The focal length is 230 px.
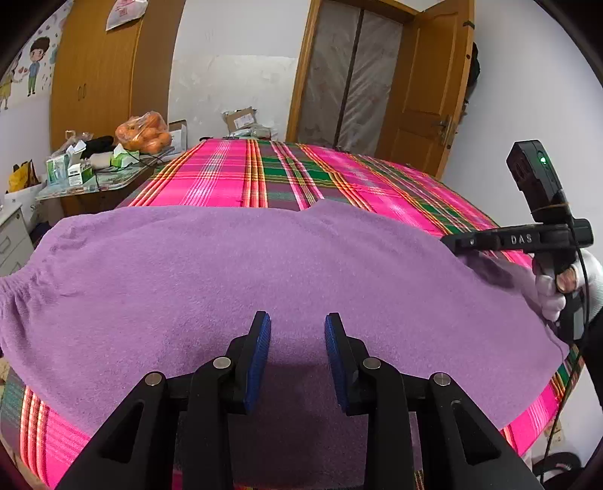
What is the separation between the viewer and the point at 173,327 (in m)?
0.109

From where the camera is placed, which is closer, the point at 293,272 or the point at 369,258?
the point at 293,272

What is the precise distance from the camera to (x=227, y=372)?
0.233 feet

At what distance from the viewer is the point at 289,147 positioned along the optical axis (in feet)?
1.884

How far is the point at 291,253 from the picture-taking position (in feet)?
0.574

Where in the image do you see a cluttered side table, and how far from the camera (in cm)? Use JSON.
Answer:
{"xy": [116, 181], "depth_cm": 59.6}

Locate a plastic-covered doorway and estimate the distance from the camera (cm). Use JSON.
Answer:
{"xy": [347, 79], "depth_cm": 152.7}

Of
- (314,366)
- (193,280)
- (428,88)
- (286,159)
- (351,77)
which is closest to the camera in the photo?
(314,366)

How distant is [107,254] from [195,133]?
1774 millimetres

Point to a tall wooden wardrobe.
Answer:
[94,72]

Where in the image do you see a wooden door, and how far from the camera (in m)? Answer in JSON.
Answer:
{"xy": [433, 106], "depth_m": 0.980}

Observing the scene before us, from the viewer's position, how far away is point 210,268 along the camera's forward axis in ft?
0.485

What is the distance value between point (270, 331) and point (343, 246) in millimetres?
99

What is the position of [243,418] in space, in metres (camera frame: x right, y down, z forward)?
(-0.026, 0.073, 0.086)

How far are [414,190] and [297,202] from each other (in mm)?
308

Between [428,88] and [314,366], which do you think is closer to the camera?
[314,366]

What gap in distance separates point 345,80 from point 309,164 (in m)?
1.770

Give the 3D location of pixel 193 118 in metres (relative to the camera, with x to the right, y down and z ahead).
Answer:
(-0.814, -1.065, 1.396)

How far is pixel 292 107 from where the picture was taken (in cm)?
144.8

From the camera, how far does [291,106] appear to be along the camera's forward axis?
4.719 ft

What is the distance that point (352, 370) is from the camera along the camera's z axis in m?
0.076
